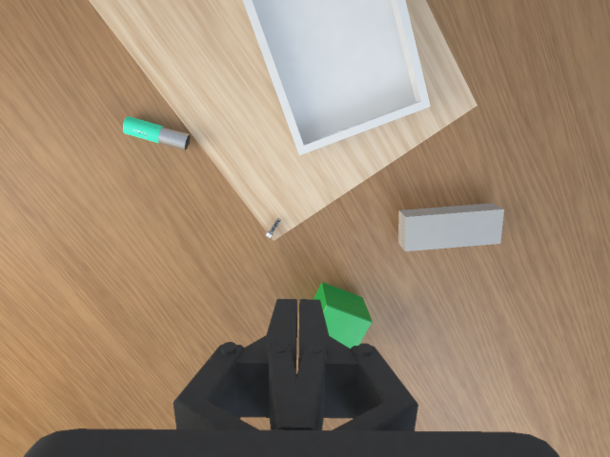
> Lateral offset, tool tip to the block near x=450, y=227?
right: 5.2 inches
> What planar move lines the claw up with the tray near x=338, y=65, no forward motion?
right: 1.2 inches / up: 4.2 inches
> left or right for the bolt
left
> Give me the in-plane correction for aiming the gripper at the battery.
left: 4.6 inches / up: 2.2 inches
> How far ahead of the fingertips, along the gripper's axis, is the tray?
7.9 inches
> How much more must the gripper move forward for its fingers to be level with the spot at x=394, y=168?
8.1 inches
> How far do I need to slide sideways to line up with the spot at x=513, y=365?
right: 9.2 inches
